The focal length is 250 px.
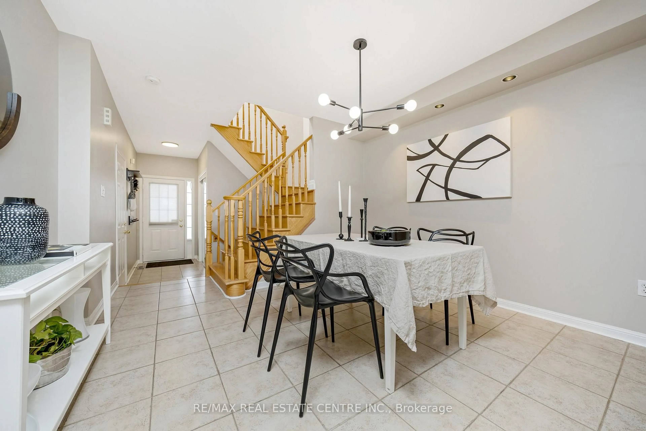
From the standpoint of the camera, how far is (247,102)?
3262 millimetres

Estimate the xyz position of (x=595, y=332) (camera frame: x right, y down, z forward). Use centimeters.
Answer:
(223, 96, 205)

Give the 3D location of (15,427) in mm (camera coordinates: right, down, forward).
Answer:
(-946, 653, 770)

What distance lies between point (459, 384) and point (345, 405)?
2.25 ft

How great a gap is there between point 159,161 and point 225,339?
5157mm

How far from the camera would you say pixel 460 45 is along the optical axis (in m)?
2.19

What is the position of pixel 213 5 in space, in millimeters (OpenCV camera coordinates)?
(-773, -1479, 1767)

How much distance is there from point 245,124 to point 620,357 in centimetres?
504

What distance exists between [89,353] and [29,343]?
831 mm

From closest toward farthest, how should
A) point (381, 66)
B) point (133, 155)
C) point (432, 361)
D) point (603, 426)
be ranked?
point (603, 426) → point (432, 361) → point (381, 66) → point (133, 155)

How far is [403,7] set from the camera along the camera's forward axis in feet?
5.93

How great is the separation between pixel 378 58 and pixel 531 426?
2785mm

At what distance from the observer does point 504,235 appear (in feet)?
8.57

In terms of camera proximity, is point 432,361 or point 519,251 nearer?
point 432,361

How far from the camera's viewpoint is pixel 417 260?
131cm

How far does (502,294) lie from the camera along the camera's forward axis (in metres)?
2.66

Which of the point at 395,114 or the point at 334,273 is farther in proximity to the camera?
the point at 395,114

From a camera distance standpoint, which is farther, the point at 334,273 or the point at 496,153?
the point at 496,153

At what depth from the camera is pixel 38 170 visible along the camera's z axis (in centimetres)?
166

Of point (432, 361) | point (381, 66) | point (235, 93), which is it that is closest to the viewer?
point (432, 361)

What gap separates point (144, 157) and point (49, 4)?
4.25 m

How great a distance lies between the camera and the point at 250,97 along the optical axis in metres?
3.13

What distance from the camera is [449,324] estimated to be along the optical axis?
7.44 ft
